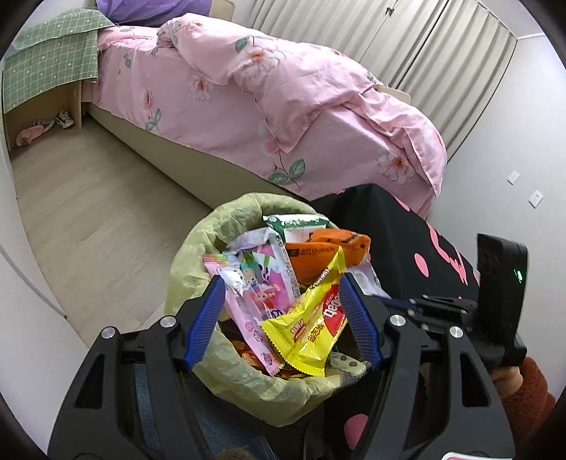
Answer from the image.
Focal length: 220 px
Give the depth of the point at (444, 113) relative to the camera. 1.488 metres.
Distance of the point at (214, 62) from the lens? 0.425 metres.
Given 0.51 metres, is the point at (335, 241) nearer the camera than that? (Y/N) Y.
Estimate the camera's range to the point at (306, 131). 0.509 metres.
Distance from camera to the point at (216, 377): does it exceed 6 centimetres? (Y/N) Y.
